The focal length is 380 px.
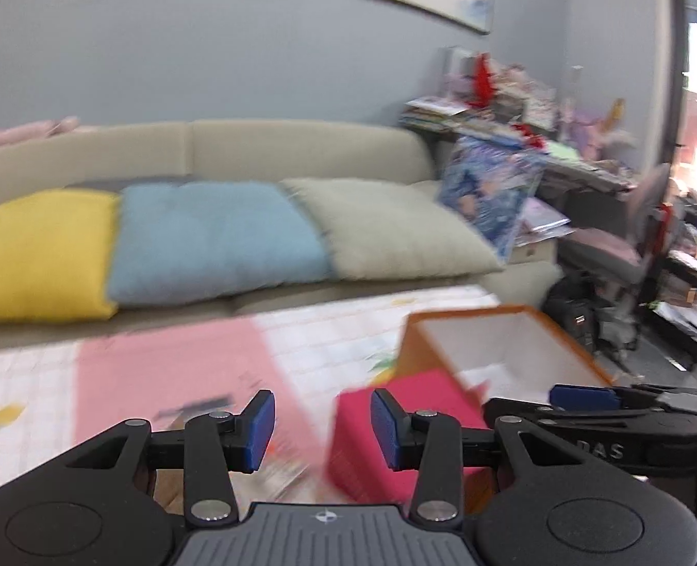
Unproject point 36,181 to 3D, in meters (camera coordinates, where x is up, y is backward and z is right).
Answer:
(0.356, -0.927, -1.014)

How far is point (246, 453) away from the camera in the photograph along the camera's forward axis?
92mm

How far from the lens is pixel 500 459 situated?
0.283 feet

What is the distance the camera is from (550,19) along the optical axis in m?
1.725

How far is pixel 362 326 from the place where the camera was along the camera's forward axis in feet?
2.112

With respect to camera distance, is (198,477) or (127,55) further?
(127,55)

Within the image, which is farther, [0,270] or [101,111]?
[101,111]

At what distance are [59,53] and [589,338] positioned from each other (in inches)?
80.39

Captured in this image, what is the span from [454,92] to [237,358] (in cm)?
170.2

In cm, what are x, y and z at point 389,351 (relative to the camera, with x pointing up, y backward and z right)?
(-10.8, -59.9, 6.5)

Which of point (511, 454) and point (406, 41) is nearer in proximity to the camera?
point (511, 454)

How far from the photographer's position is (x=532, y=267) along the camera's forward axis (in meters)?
1.076

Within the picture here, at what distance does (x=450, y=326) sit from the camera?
1.666 feet

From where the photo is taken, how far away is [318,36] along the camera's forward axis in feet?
4.396

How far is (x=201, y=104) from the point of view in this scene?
126.6cm

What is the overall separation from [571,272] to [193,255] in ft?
3.648

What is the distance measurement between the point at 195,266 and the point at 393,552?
630 mm

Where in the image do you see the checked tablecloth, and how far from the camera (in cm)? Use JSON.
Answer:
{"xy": [128, 375], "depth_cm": 45.8}
